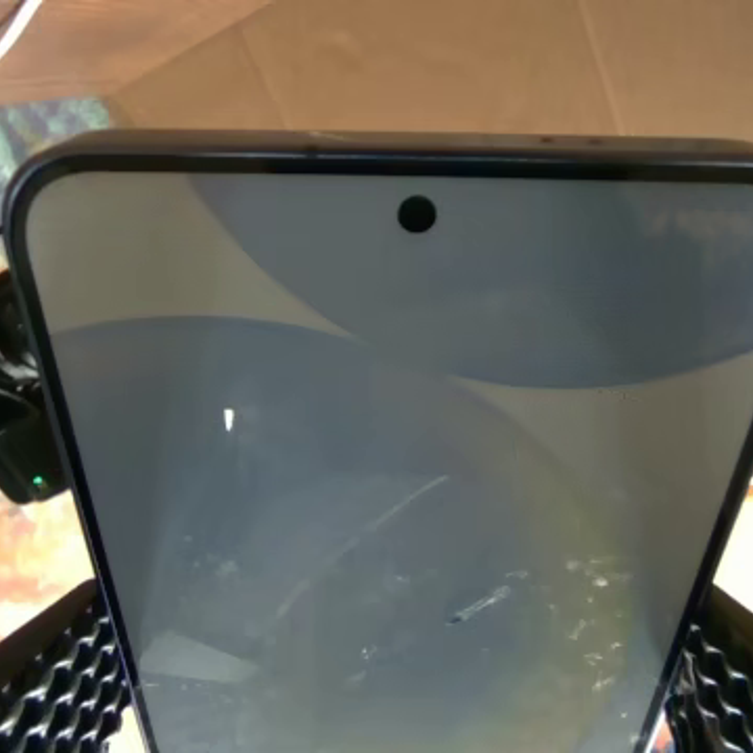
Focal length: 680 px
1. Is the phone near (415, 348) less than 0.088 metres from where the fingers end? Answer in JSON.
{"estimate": true}
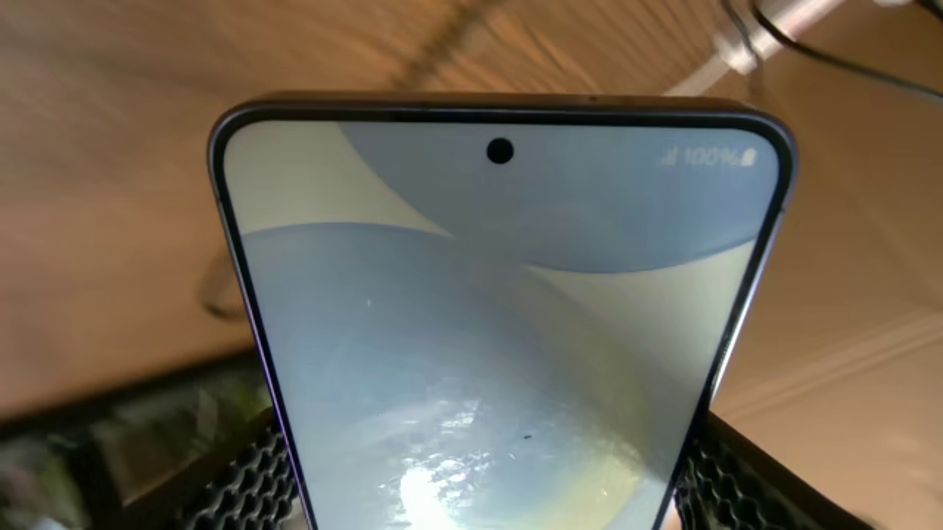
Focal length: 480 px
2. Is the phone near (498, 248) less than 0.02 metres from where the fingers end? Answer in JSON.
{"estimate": false}
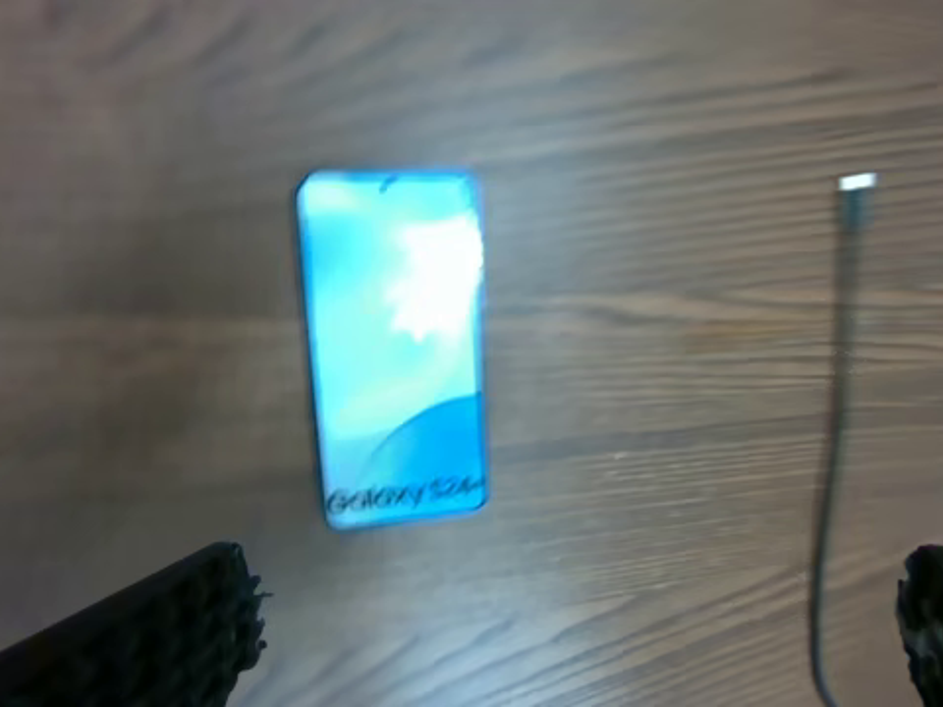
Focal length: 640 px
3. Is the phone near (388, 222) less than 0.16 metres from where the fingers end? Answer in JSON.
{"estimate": false}
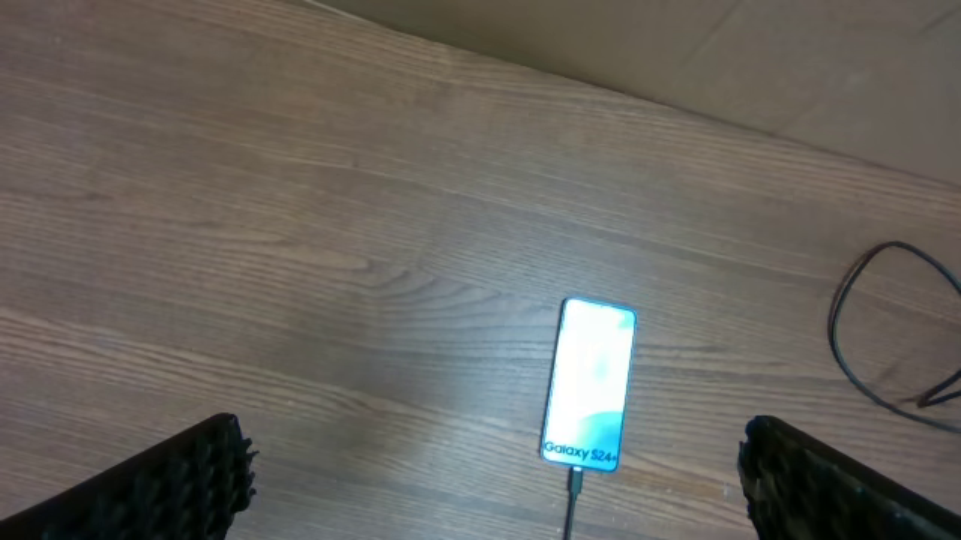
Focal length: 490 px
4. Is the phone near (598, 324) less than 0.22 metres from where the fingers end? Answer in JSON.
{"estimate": false}
